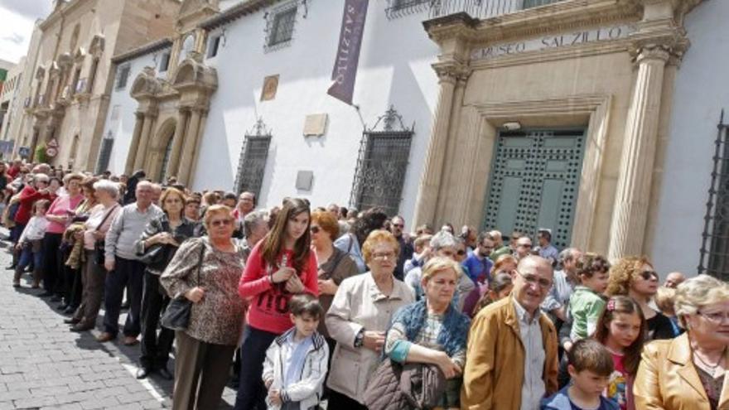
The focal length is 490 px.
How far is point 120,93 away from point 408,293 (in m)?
24.3

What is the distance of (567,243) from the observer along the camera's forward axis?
7.55m

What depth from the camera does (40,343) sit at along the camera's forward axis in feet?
16.4

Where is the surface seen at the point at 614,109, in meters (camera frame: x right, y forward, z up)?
(3.65, 7.13, 1.39)

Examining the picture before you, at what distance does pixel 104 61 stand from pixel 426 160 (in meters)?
22.8

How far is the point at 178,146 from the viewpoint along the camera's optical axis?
688 inches

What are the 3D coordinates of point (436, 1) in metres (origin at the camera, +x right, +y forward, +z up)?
(1.50, 10.11, 4.22)

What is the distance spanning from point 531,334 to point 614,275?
120cm

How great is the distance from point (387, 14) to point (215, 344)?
9509 millimetres

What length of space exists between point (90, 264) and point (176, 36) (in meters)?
16.5

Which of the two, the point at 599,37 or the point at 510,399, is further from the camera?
the point at 599,37

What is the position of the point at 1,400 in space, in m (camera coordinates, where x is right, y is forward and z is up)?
(-2.69, 3.62, -1.45)

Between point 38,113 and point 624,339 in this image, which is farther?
point 38,113

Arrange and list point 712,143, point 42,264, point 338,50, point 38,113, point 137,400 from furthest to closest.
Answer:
point 38,113 → point 338,50 → point 42,264 → point 712,143 → point 137,400

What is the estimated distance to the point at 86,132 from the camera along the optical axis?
24.8m

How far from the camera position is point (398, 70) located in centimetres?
1059

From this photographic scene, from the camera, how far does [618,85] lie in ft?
23.4

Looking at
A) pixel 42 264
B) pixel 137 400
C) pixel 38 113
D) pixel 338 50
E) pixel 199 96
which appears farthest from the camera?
pixel 38 113

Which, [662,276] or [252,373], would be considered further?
[662,276]

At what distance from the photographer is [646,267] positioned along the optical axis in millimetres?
3381

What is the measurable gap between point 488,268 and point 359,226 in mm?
1642

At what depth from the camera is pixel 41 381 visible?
4062 millimetres

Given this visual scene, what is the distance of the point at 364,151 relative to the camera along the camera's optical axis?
10781 mm
